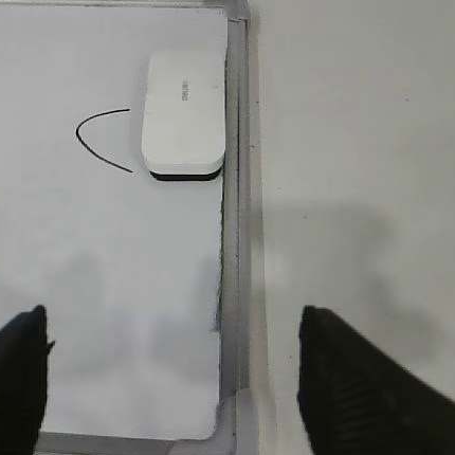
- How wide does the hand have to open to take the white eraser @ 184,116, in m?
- about 0.060 m
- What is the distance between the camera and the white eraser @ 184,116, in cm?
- about 39.0 cm
